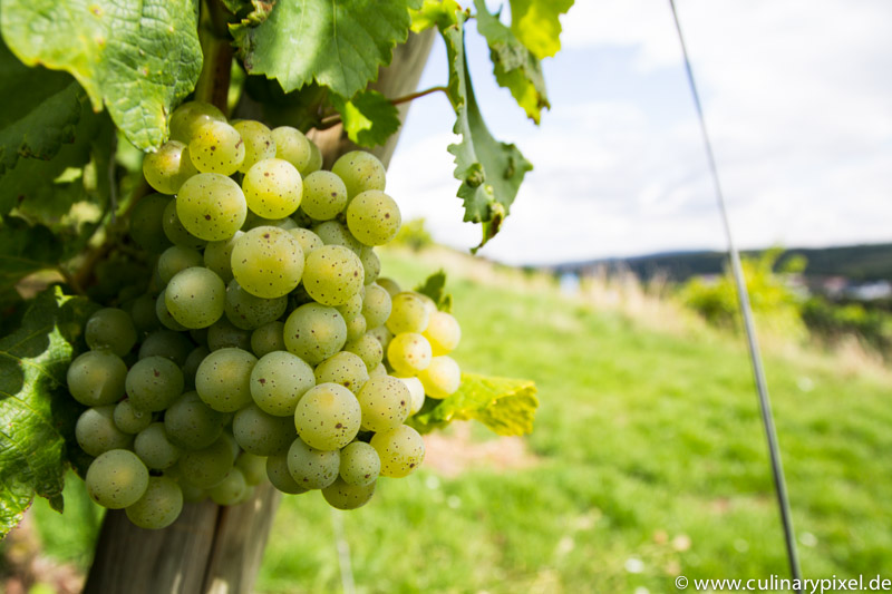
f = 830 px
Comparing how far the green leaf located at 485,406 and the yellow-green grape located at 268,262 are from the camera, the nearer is the yellow-green grape.
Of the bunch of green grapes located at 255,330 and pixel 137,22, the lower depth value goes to pixel 137,22.
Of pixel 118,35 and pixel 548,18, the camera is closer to pixel 118,35.
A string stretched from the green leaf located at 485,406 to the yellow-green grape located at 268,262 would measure 8 cm.
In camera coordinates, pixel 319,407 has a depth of 17 cm.
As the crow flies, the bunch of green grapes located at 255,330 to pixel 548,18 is 12 cm.
